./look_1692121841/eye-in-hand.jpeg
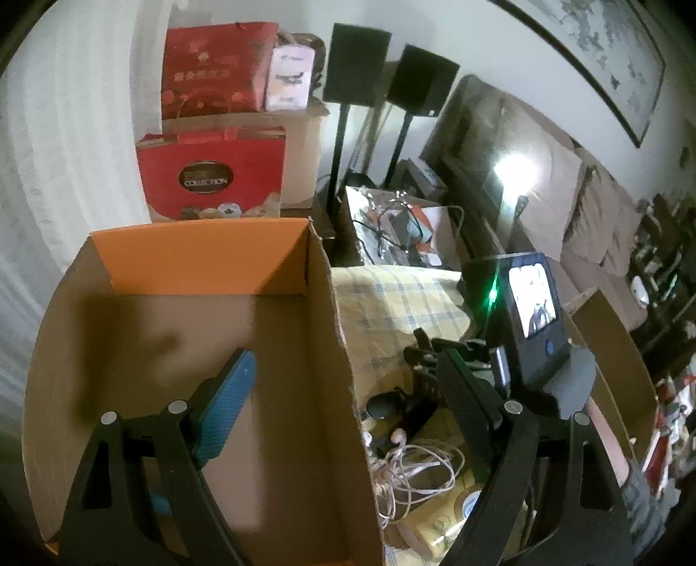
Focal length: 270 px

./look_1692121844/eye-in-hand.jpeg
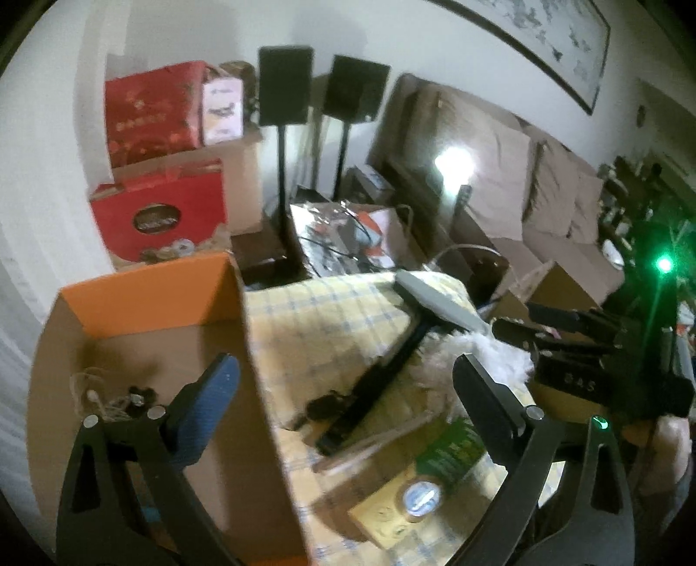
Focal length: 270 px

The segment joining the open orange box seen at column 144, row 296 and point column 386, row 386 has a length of 28.1 centimetres.
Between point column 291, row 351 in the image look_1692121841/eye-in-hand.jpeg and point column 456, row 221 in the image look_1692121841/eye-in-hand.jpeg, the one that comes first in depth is point column 291, row 351 in the image look_1692121841/eye-in-hand.jpeg.
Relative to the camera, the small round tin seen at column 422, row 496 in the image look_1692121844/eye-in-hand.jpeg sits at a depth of 15.7 centimetres.
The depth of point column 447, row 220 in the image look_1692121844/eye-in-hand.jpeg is 63.9 centimetres.
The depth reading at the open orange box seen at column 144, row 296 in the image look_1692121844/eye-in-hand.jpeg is 23.0 centimetres.
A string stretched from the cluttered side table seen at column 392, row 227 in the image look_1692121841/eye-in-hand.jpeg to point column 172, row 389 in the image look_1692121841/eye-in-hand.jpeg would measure 60.4 centimetres.
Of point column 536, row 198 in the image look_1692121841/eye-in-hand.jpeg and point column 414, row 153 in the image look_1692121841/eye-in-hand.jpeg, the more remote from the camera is point column 414, row 153 in the image look_1692121841/eye-in-hand.jpeg.
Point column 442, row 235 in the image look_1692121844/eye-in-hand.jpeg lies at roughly 65.5 centimetres from the camera.
